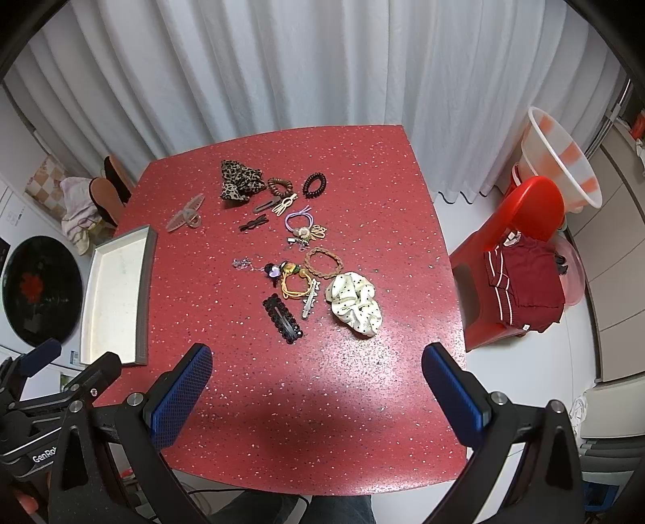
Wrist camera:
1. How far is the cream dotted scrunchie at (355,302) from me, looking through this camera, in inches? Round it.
12 in
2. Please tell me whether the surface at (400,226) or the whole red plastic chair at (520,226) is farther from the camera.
the whole red plastic chair at (520,226)
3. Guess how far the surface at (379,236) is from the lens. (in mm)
405 mm
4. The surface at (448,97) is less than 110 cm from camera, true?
yes
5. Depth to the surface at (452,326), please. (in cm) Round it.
33 cm
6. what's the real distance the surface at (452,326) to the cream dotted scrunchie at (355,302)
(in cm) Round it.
17 cm
